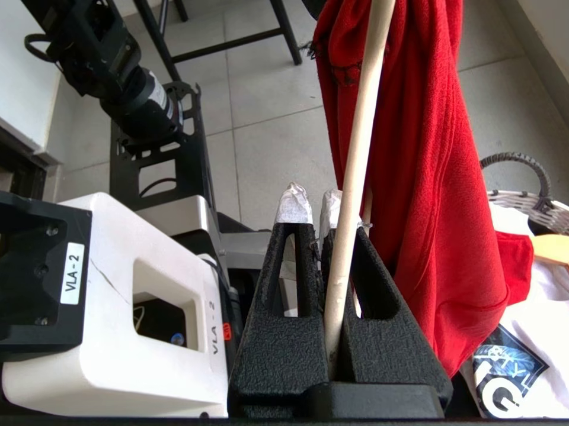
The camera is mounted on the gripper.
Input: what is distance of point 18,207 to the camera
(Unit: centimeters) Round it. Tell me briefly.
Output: In this image, the depth of point 18,207 is roughly 23 centimeters.
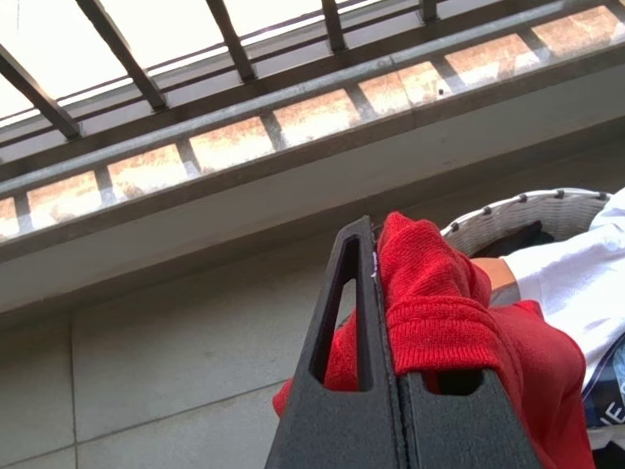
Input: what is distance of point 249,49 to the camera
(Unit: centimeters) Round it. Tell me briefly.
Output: In this image, the depth of point 249,49 is roughly 77 centimeters.
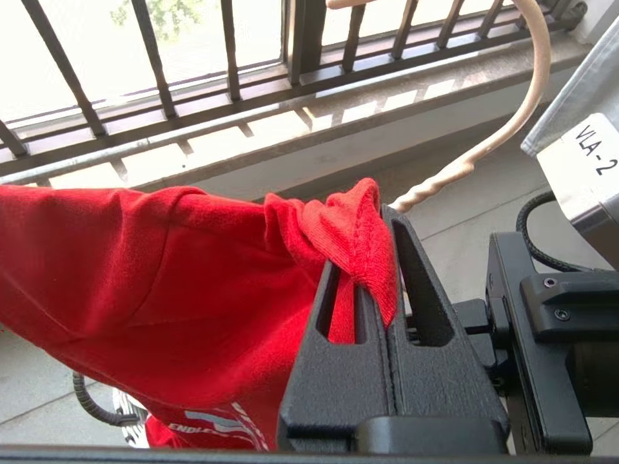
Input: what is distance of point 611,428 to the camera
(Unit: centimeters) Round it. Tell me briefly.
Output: In this image, the depth of point 611,428 is roughly 96 centimeters.
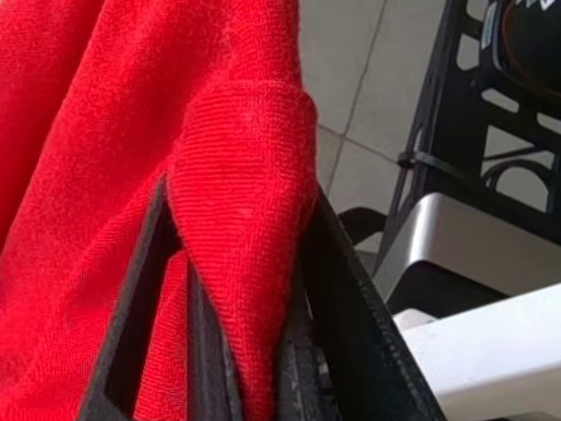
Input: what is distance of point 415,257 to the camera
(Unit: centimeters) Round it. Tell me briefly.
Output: In this image, the depth of point 415,257 is roughly 55 centimeters.
